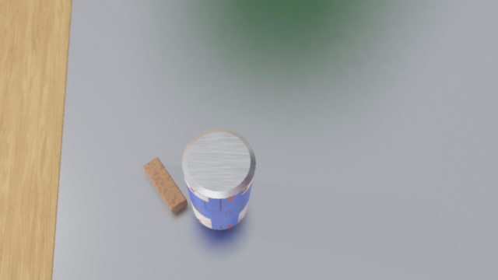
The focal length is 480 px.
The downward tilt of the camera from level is 69 deg.
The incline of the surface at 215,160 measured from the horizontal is 0 deg.
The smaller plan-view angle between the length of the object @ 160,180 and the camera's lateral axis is 54 deg.
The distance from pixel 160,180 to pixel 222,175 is 13.1 cm.
